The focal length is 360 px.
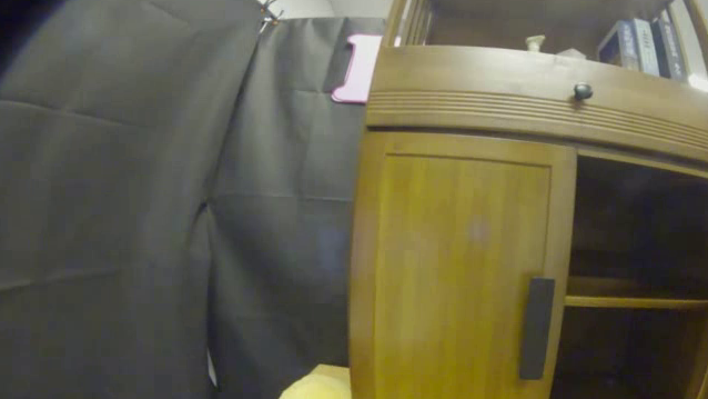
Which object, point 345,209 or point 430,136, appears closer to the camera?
point 430,136

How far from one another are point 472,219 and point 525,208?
0.073 meters

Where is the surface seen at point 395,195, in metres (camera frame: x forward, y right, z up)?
(0.465, 0.054, 0.007)

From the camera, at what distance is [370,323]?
1.483ft

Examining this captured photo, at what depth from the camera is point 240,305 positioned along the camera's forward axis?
3.353ft

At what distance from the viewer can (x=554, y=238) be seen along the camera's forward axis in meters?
0.403

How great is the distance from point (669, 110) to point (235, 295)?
117.5cm

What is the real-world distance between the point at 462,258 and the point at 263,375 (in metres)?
0.869

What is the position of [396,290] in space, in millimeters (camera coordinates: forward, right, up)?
(448, 53, -135)

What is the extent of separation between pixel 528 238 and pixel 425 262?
0.463 ft

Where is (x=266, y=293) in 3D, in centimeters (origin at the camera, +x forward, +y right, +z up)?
(100.3, -27.1, -29.7)

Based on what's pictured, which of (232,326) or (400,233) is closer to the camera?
(400,233)

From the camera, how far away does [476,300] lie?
16.55 inches

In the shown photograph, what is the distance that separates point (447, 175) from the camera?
1.483 ft

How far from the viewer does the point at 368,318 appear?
1.488 feet

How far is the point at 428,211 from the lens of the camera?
1.482ft

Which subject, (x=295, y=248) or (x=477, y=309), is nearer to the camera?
(x=477, y=309)

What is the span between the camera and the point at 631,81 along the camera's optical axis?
15.51 inches

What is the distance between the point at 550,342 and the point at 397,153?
359 mm

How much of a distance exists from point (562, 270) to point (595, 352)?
1.743 ft

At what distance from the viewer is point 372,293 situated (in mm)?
456
